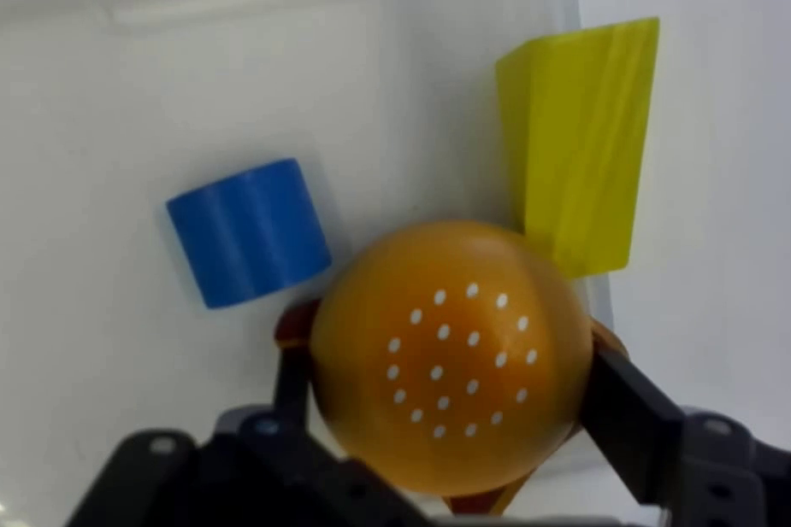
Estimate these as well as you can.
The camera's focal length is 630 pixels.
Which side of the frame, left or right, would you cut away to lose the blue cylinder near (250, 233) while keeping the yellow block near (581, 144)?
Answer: Left.
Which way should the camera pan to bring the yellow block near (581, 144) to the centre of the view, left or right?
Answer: Right.
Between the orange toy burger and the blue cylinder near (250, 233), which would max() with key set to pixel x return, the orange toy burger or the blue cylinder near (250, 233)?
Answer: The orange toy burger.
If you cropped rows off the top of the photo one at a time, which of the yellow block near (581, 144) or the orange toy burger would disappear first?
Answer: The yellow block.
